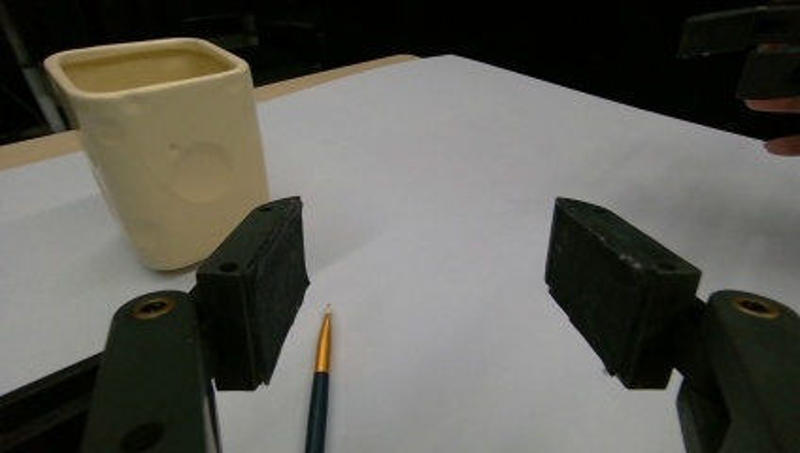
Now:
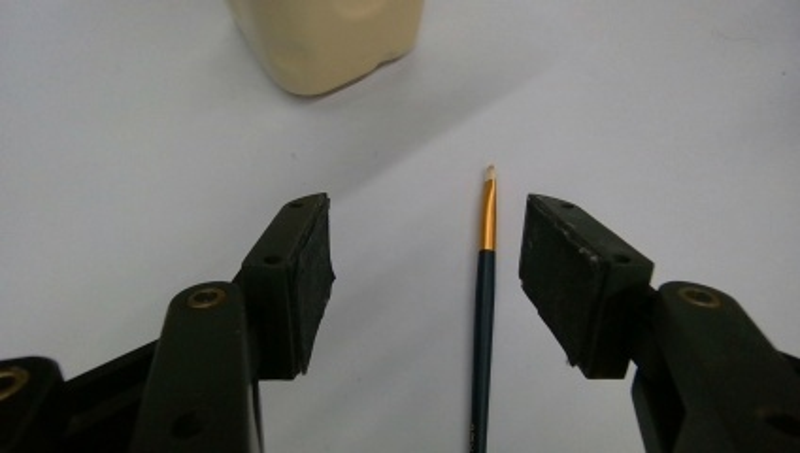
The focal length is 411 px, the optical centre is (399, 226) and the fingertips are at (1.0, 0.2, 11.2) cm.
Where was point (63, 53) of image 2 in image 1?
out of view
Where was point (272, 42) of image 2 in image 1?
[130, 223]
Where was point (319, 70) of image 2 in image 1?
[172, 246]
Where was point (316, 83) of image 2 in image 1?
[171, 258]
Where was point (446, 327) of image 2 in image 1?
out of view
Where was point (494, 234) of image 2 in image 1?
[328, 357]
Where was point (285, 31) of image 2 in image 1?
[138, 211]
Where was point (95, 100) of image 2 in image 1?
out of view
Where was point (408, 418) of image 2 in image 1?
out of view
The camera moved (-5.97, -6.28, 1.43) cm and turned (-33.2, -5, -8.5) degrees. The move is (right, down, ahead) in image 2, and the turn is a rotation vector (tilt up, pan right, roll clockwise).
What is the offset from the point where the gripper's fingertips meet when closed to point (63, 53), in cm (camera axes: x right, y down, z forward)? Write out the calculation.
Match in image 1: out of view, so can't triangulate
Depth ≈ 20.4 cm
Right of the camera ≈ -16.9 cm
Down from the camera ≈ -8.7 cm
From the fingertips = (right, down, depth) - fingertips = (-16.9, -8.7, 20.4) - (1.0, 0.2, 11.2) = (-17.9, -8.9, 9.2) cm
Between the fingers? no
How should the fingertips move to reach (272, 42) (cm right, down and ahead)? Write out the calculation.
Match in image 1: (130, 223)
Lens distortion: small
Without the rotation = (130, 223) rotated by (33.2, 5, 8.5) degrees = (149, -87)
Parallax in y = -87 - 42 = -129 px
Pixels from centre = -87 - 226 = -313 px
Depth = (focal length · move down - pixels from centre · move ahead) / parallax = (411 · (-6.28) - (-313) · 1.43) / (-129) = (-2581.08 - (-447.59)) / (-129) = -2133.49 / (-129) = 16.5 cm
Right of the camera = (x - centre x) · depth / focal length = (272 - 399) · 16.5 / 411 = -5.1 cm
Down from the camera = (y - centre y) · depth / focal length = (42 - 226) · 16.5 / 411 = -7.4 cm
From the fingertips = (right, down, depth) - fingertips = (-5.1, -7.4, 16.5) - (1.0, 0.2, 11.2) = (-6.1, -7.6, 5.3) cm
Between the fingers? no
